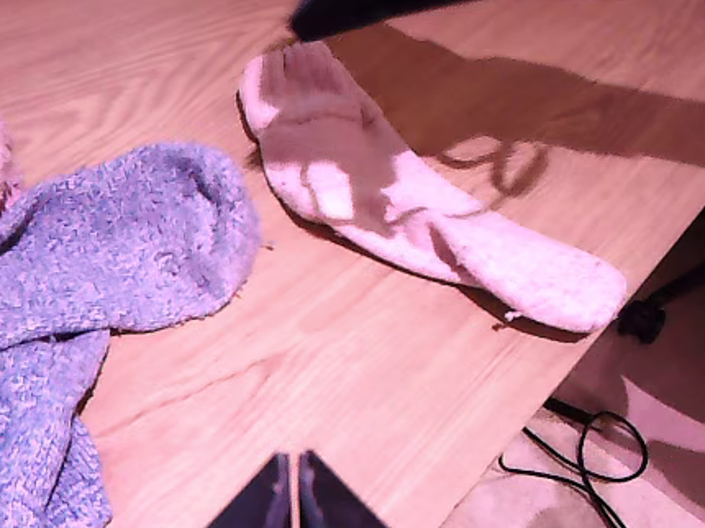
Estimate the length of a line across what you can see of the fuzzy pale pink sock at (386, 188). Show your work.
True span ≈ 22.3 cm
Opposite edges: (242, 77), (571, 330)
Span in pixels = √((571 - 242)² + (330 - 77)²) = 415 px
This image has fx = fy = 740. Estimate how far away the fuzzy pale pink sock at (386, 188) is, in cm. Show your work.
Depth = focal length × true span / span in pixels = 740 × 22.3 / 415 = 39.8 cm
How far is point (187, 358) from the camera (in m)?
0.320
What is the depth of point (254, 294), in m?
0.348
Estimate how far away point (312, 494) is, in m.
0.111
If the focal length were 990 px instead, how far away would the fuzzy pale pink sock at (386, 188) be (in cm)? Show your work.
Depth = focal length × true span / span in pixels = 990 × 22.3 / 415 = 53.2 cm
